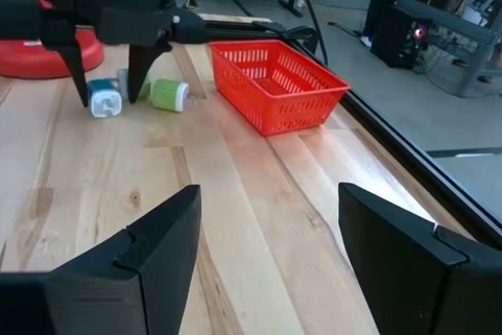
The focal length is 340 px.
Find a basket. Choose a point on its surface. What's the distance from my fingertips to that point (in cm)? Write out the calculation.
Where the fingertips would meet: pixel (277, 202), depth ~ 10.9 cm
Basket: pixel (303, 98), depth ~ 35.3 cm
Ahead = object depth - fingertip depth = 35.3 - 10.9 = 24.4 cm
Right of the fingertips ~ 5.0 cm
Down from the fingertips ~ -6.6 cm
Straight-line distance = sqrt(ahead**2 + right**2 + down**2) = sqrt(24.4**2 + 5.0**2 + (-6.6)**2) = 25.8 cm
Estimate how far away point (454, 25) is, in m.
2.99
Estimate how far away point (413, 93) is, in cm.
280.0
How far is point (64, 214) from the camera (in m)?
0.25
